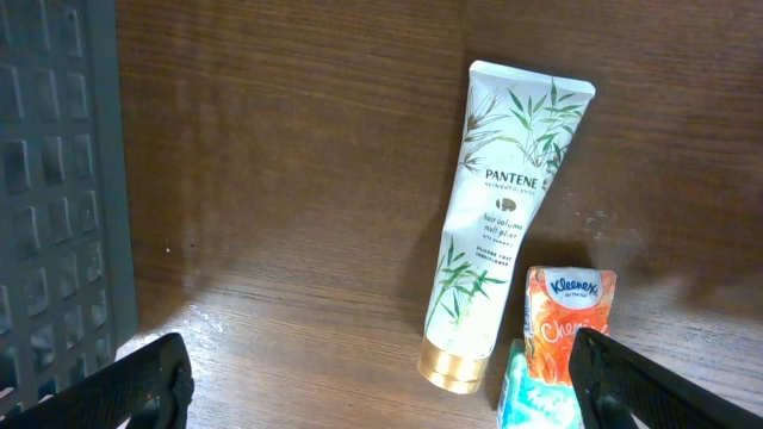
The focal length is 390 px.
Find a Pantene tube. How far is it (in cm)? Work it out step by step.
Location: (526, 105)
Endpoints: (471, 393), (533, 72)
Size in the image = √((533 − 471)² + (393 − 72)²) = 327 px
Real size ≈ 21.3 cm
Depth = focal length × real size / size in the image = 390 × 21.3 / 327 = 25.4 cm
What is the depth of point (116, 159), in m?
0.287
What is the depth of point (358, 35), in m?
0.256
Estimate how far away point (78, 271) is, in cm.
25.3
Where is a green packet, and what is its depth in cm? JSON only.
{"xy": [539, 405], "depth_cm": 27.3}
